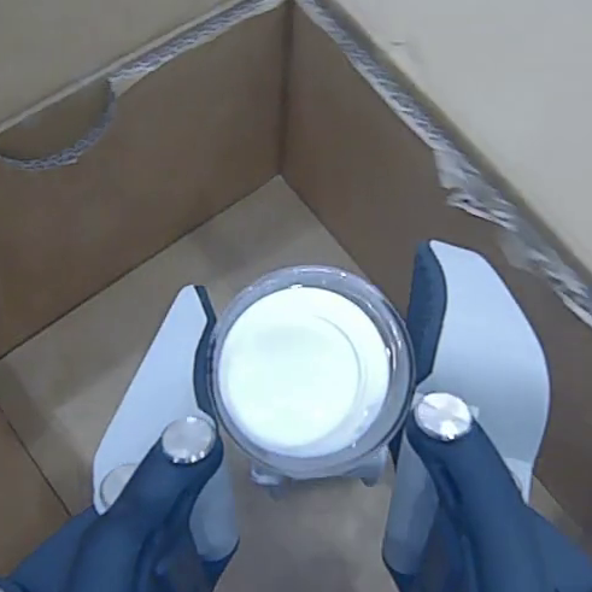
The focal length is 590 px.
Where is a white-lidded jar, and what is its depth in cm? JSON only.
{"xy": [310, 373], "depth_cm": 9.5}
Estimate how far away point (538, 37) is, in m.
0.235
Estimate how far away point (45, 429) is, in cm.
30.8
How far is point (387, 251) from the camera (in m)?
0.316
